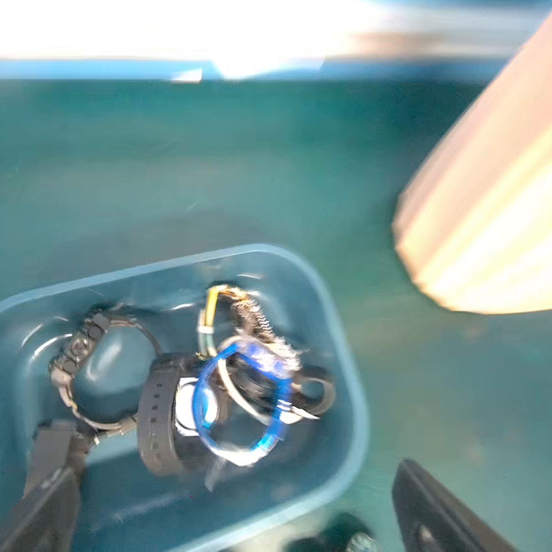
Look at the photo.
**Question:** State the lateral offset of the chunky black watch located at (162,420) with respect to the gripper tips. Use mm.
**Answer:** From here, 46 mm to the left.

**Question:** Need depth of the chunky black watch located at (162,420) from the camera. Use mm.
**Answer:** Around 206 mm.

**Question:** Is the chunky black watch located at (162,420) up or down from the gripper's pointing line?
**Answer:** Move the gripper down.

